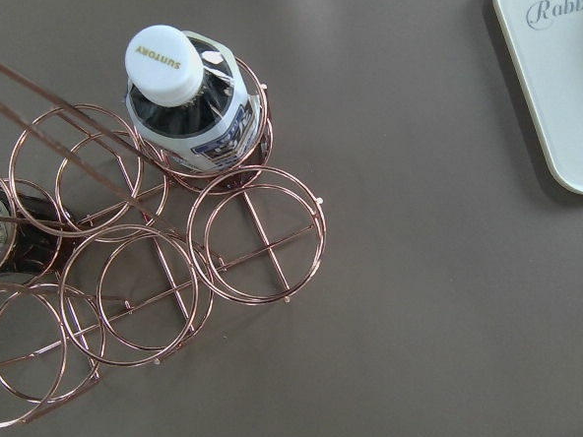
The camera is separated from the spot at (83, 200) by 0.40 m.
The distance between the lens and the spot at (496, 311) is 0.39 m.
The actual distance between the spot at (407, 396) and the spot at (568, 335) is close to 0.15 m.
